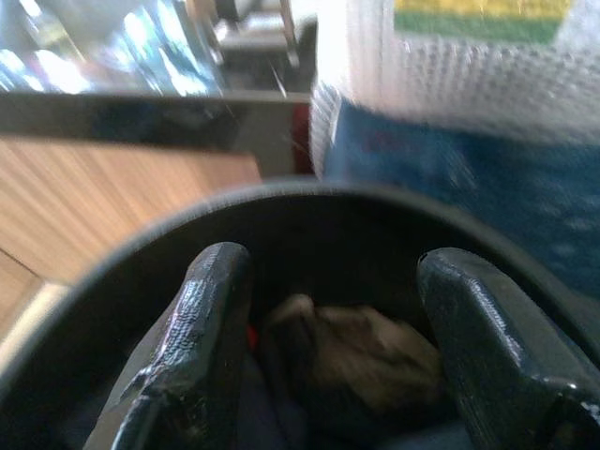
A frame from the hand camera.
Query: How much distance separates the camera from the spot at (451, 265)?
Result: approx. 85 mm
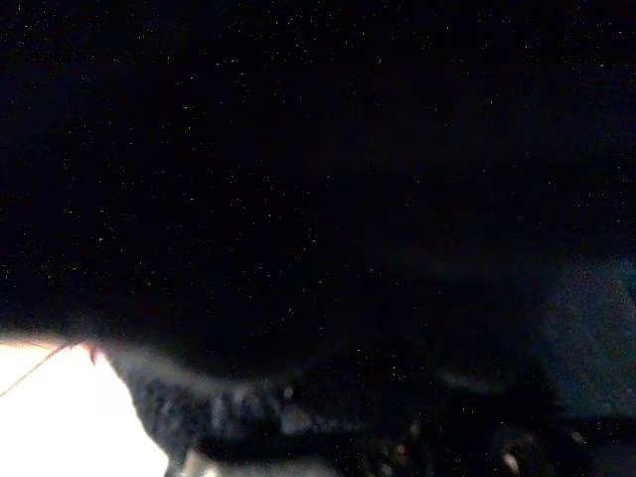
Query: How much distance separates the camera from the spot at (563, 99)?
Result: approx. 77 mm
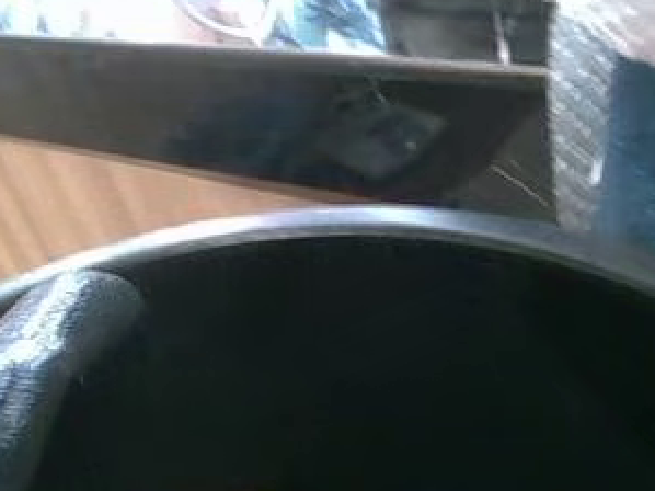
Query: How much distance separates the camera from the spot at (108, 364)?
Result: approx. 84 mm
